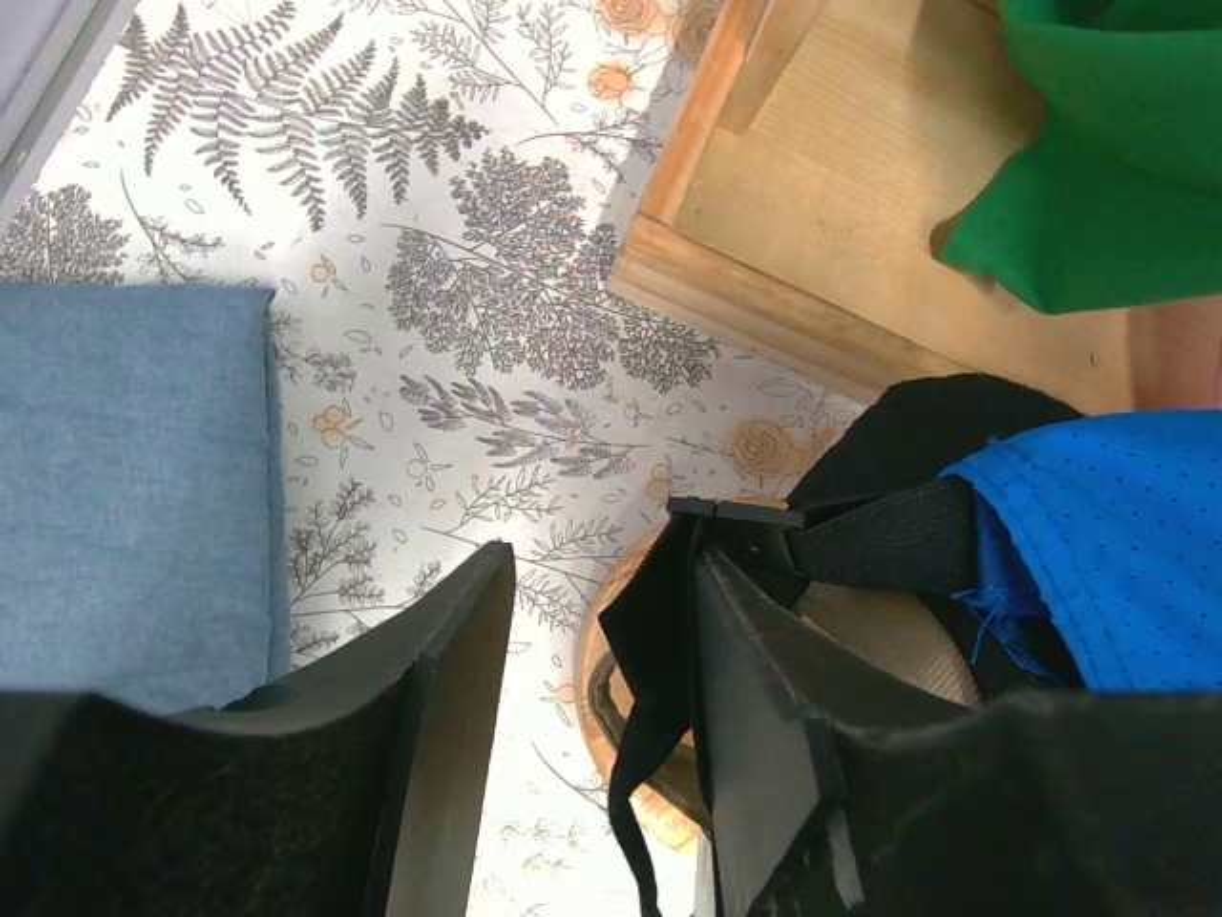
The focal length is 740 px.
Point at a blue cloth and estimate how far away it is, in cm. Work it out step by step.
Position in the image: (1100, 507)
Endpoints: (1083, 419), (1083, 679)
Size in the image = 679 − 419 = 260 px
Actual size ≈ 3.9 cm
Depth = focal length × actual size / size in the image = 740 × 3.9 / 260 = 11.1 cm
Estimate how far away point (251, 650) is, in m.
0.28
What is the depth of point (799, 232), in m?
0.35
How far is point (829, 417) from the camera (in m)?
0.35
